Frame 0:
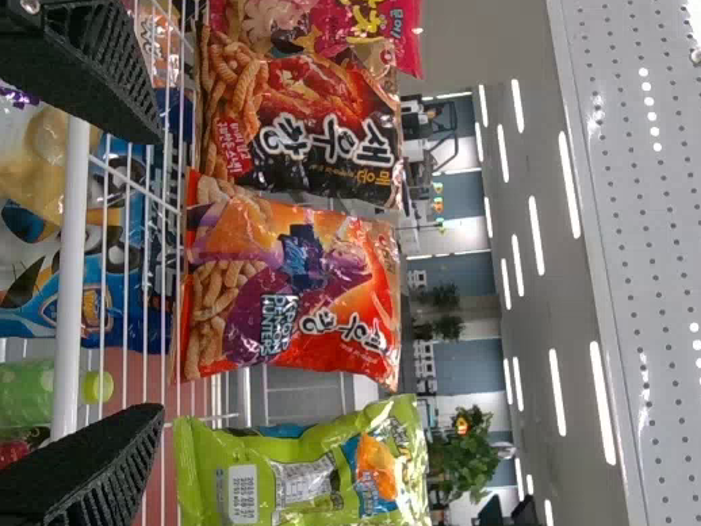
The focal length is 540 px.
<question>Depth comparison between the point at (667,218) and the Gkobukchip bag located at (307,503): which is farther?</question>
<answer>The point at (667,218).</answer>
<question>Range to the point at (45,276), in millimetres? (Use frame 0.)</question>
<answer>473 mm.</answer>
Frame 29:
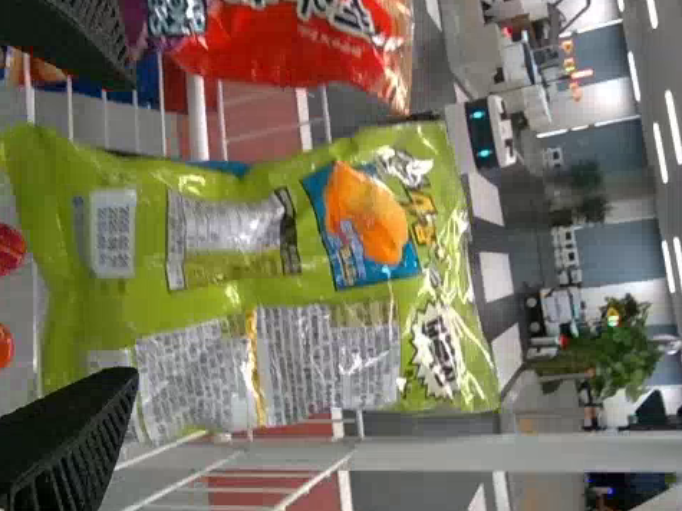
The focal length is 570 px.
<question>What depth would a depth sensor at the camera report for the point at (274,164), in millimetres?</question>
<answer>303 mm.</answer>
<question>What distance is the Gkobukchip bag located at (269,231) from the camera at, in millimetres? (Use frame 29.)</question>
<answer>278 mm.</answer>
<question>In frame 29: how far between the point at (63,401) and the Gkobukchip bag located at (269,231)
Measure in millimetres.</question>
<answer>153 mm.</answer>
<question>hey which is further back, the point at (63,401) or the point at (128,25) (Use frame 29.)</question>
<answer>The point at (128,25).</answer>
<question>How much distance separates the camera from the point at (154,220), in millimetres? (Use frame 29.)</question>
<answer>255 mm.</answer>
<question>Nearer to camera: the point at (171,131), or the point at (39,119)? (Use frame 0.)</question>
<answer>The point at (39,119).</answer>
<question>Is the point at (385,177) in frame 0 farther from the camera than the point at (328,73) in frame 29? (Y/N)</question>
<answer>Y.</answer>
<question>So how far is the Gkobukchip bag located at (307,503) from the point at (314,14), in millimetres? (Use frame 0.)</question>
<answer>460 mm.</answer>
